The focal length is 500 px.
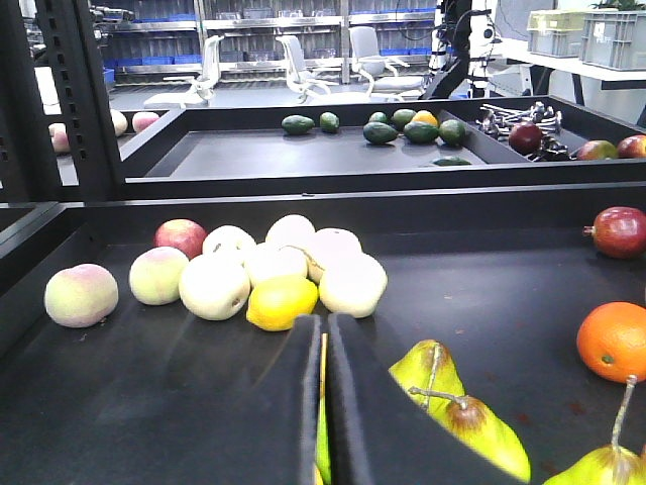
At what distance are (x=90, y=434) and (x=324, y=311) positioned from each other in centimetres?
28.8

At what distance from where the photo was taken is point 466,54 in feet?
7.877

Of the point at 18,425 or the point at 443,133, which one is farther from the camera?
the point at 443,133

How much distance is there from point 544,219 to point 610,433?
464mm

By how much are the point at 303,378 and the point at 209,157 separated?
1.286 meters

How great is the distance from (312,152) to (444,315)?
0.807 meters

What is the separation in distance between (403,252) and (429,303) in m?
0.154

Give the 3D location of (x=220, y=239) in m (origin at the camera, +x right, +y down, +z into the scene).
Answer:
(-0.141, 0.017, 0.700)

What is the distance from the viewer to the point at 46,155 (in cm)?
89.3

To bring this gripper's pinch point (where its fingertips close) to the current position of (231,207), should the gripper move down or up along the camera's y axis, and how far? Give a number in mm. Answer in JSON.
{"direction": "up", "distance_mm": 63}

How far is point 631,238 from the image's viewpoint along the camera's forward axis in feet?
2.310

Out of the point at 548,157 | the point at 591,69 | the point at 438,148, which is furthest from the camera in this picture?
the point at 591,69

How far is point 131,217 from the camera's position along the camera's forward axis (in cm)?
83.8

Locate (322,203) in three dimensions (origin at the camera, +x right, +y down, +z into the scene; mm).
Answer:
(2, -40, 830)

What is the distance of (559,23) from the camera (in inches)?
101.60

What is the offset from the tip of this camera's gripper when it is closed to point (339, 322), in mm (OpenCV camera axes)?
(4, -9, -8)

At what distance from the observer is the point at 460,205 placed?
0.841 metres

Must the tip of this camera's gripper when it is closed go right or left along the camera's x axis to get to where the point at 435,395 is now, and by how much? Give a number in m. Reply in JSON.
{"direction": "right", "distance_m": 0.085}

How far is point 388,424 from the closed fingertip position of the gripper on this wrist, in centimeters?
4.8

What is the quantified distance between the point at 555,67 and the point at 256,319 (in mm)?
2489

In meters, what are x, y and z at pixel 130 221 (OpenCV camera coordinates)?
(-0.319, -0.010, 0.841)

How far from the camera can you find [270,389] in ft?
0.273

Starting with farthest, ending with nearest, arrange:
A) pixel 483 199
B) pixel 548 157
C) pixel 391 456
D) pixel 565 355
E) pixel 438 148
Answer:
pixel 438 148, pixel 548 157, pixel 483 199, pixel 565 355, pixel 391 456

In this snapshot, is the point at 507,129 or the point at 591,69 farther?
the point at 591,69

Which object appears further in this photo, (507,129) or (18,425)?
(507,129)

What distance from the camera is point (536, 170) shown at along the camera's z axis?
0.930m

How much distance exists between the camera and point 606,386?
19.81 inches
